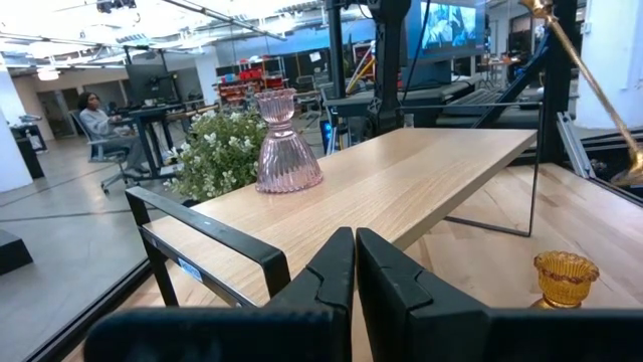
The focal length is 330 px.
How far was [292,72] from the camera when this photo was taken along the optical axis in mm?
3396

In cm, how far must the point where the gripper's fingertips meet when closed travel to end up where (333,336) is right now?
7.4

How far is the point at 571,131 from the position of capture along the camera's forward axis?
25.07 inches

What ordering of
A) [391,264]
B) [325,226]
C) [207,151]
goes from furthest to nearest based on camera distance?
[207,151], [325,226], [391,264]

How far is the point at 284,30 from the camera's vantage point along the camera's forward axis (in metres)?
3.444

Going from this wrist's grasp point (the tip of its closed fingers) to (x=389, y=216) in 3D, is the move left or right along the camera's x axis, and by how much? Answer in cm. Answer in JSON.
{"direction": "right", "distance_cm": 3.7}

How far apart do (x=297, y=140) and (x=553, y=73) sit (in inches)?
24.07

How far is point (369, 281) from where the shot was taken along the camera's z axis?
85mm

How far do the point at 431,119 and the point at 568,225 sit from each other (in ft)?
1.895

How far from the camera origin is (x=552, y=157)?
0.698 metres

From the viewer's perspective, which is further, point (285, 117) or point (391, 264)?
point (285, 117)

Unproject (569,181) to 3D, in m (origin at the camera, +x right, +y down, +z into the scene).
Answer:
(0.455, -0.005, 0.598)

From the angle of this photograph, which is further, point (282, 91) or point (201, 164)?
point (201, 164)

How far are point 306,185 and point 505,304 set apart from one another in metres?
0.256

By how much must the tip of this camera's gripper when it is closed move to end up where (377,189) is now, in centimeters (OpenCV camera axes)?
(3.6, -1.4, 17.7)

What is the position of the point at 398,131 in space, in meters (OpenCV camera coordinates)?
(0.111, -0.080, 0.489)

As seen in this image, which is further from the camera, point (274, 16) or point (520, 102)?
point (274, 16)

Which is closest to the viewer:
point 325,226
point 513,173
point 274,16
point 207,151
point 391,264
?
point 391,264

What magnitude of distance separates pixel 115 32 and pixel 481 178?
13.897ft

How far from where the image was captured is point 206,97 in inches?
143.67

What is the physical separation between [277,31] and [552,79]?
3.292 metres

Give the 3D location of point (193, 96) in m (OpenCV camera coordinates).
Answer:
(-1.463, -0.985, 3.621)

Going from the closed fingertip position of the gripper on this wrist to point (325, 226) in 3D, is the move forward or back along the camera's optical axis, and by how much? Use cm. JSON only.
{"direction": "forward", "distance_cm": 12.5}

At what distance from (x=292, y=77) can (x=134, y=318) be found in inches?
140.73

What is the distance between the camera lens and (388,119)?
70.4cm

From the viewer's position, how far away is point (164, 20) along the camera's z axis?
11.110 ft

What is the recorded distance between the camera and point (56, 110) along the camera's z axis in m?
3.767
